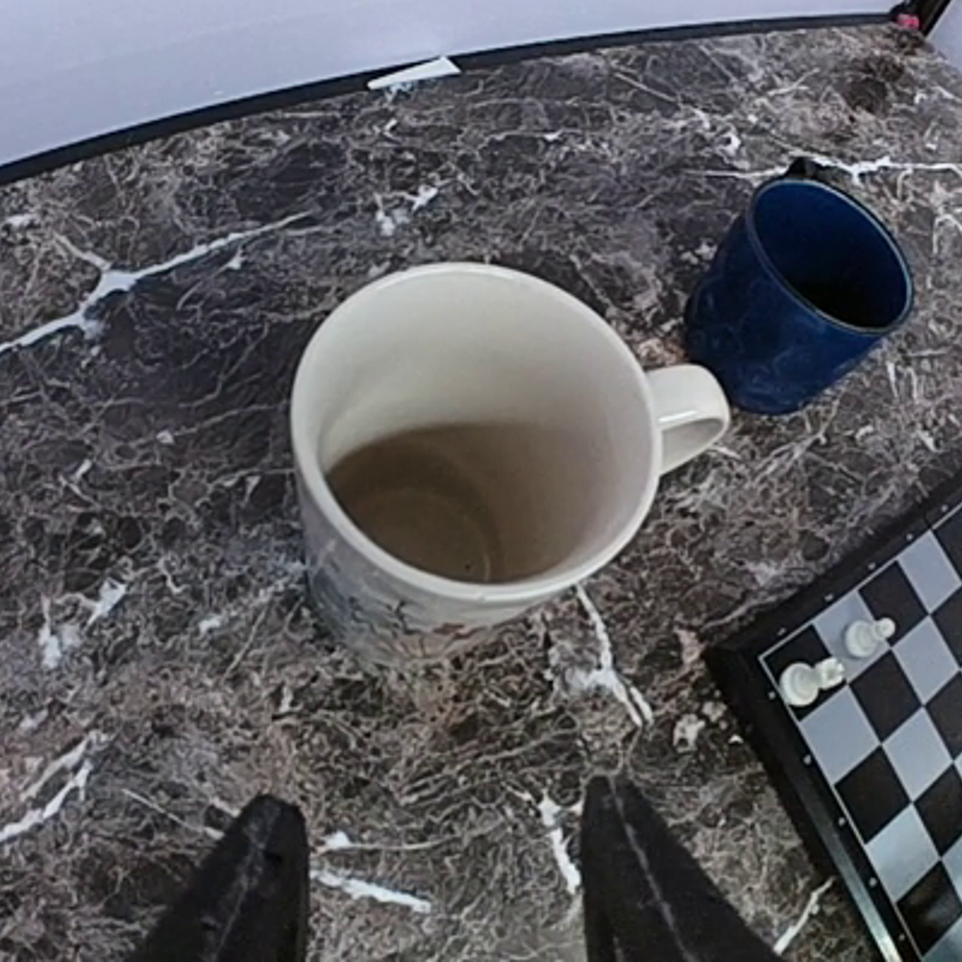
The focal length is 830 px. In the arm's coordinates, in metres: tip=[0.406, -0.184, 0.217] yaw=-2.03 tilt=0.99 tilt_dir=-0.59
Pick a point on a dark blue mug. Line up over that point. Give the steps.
Dark blue mug: pixel (770, 277)
Spot straight below the gripper: (339, 841)
Offset right in the image ≈ 0.161 m
Offset up in the image ≈ 0.201 m
Image right, in the arm's axes = (cos(yaw), sin(yaw)) = (cos(-2.03), sin(-2.03)) = (-0.443, -0.896)
Image up, in the arm's axes = (-sin(yaw), cos(yaw)) = (0.896, -0.443)
Move = offset right × image right + offset up × image up = 0.161 × (-0.443, -0.896) + 0.201 × (0.896, -0.443) = (0.109, -0.233) m
Goal = tip + move = (0.406, -0.184) + (0.109, -0.233) = (0.515, -0.417) m
Distance to move = √(0.109² + (-0.233)²) = 0.257 m
Already lined up (within 0.02 m)? 0.257 ≥ 0.02, so no
